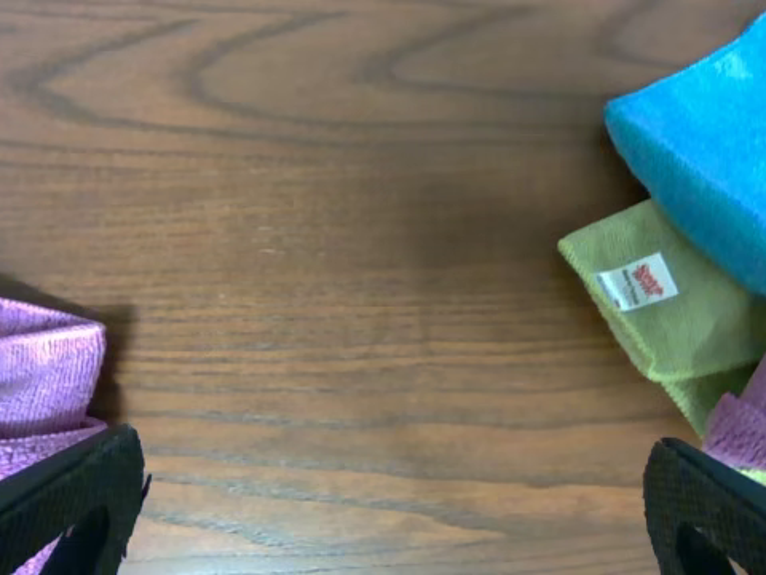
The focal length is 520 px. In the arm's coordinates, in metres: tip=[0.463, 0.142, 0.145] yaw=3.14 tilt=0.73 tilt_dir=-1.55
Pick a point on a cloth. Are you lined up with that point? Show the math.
Cloth: pixel (699, 336)
Where the gripper would land, going straight down: (399, 458)
Gap right in the picture: about 0.139 m
Gap up in the picture: about 0.054 m
Picture right, in the arm's axes = (cos(yaw), sin(yaw)) = (cos(3.14), sin(3.14)) = (-1.000, 0.002)
Picture up, in the arm's axes = (-sin(yaw), cos(yaw)) = (-0.002, -1.000)
Move = gap right * picture right + gap up * picture up = 0.139 * (-1.000, 0.002) + 0.054 * (-0.002, -1.000) = (-0.139, -0.054) m
Target = tip + move = (0.463, 0.142) + (-0.139, -0.054) = (0.324, 0.088) m
Length of the move = sqrt((-0.139)^2 + (-0.054)^2) = 0.149 m
Lined up (within 0.02 m)? 0.149 >= 0.02, so no
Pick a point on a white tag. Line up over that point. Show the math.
White tag: pixel (639, 285)
Where the gripper would land, going straight down: (399, 458)
Gap right in the picture: about 0.112 m
Gap up in the picture: about 0.078 m
Picture right, in the arm's axes = (cos(yaw), sin(yaw)) = (cos(3.14), sin(3.14)) = (-1.000, 0.002)
Picture up, in the arm's axes = (-sin(yaw), cos(yaw)) = (-0.002, -1.000)
Move = gap right * picture right + gap up * picture up = 0.112 * (-1.000, 0.002) + 0.078 * (-0.002, -1.000) = (-0.112, -0.078) m
Target = tip + move = (0.463, 0.142) + (-0.112, -0.078) = (0.351, 0.064) m
Length of the move = sqrt((-0.112)^2 + (-0.078)^2) = 0.136 m
Lined up already (within 0.02 m)? 0.136 >= 0.02, so no
